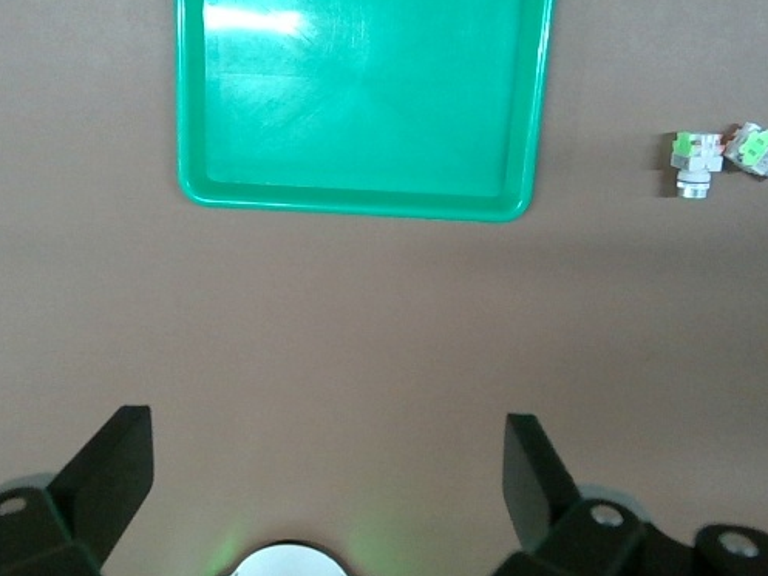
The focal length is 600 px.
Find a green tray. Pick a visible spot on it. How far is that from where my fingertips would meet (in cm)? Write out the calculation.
Where the fingertips would meet: at (328, 447), depth ≈ 16.4 cm
Green tray: at (359, 71), depth ≈ 56.6 cm
Ahead = object depth − fingertip depth = 56.6 − 16.4 = 40.2 cm
Right of the fingertips ≈ 0.4 cm
Down from the fingertips ≈ -20.4 cm
Distance = √(ahead² + right² + down²) = √(40.2² + 0.4² + (-20.4)²) = 45.1 cm
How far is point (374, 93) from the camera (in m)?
0.570
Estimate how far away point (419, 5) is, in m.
0.551
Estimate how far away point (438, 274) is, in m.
0.614
